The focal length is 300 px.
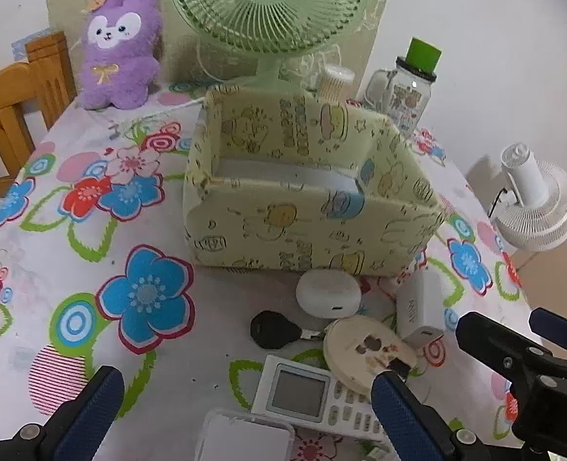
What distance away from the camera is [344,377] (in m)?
0.19

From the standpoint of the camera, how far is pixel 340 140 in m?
0.32

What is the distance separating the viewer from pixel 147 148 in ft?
1.13

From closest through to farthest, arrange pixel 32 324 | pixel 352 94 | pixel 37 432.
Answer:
pixel 37 432 → pixel 32 324 → pixel 352 94

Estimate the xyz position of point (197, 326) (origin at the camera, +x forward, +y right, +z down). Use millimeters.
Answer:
(213, -66, 73)

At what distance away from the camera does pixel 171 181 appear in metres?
0.31

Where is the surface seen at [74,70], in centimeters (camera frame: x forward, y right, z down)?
(40.4, -37.1, -32.8)

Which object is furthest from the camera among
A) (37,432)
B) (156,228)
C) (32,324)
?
(156,228)

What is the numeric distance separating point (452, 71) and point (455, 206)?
0.37m

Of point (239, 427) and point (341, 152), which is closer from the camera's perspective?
point (239, 427)

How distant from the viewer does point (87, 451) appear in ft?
0.19

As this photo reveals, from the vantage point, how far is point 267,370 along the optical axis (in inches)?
7.42

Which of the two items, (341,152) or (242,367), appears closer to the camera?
(242,367)

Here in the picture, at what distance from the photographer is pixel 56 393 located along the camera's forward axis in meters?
0.15

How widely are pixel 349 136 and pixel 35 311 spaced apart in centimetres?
35.8

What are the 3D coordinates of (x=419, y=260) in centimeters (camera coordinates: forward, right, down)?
(31.2, 15.3, 2.8)

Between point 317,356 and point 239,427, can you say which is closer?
point 239,427

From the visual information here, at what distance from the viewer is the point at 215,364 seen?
0.648 feet

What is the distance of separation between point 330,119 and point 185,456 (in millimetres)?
332

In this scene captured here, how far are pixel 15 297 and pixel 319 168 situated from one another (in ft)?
1.17

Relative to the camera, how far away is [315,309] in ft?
0.74

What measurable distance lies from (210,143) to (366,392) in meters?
0.23

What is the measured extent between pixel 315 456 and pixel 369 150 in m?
0.31
